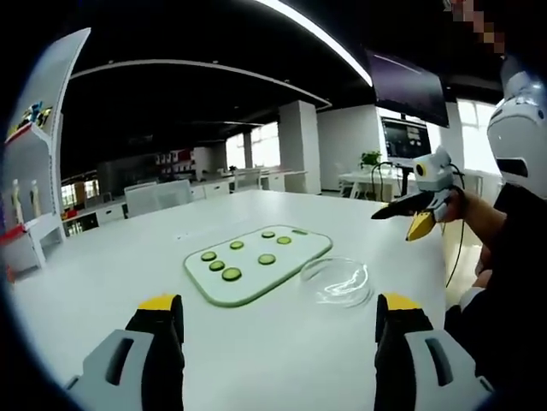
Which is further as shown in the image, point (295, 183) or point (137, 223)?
point (295, 183)

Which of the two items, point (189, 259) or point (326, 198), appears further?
point (326, 198)

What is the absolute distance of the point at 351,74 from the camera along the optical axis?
2.774 m

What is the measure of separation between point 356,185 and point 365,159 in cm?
75.4

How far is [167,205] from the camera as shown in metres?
0.987

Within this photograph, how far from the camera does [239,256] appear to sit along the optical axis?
347 mm

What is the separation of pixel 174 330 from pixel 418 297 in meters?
0.280

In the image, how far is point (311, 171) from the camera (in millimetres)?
4534

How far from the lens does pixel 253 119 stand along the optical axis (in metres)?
5.247

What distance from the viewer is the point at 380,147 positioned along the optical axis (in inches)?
151.53

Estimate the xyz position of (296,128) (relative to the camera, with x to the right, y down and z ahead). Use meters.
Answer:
(0.437, -2.056, 4.266)

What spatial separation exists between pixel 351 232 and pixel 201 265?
0.360m

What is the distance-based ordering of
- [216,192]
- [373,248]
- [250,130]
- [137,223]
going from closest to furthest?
[373,248]
[137,223]
[216,192]
[250,130]

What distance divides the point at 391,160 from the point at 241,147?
5.606 meters

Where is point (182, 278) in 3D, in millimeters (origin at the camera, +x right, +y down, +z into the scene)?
(-173, 124, 274)

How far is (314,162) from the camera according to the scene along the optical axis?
4.562 metres

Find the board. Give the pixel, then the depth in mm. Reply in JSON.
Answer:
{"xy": [256, 264], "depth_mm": 316}

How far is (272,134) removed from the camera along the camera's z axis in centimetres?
546.5
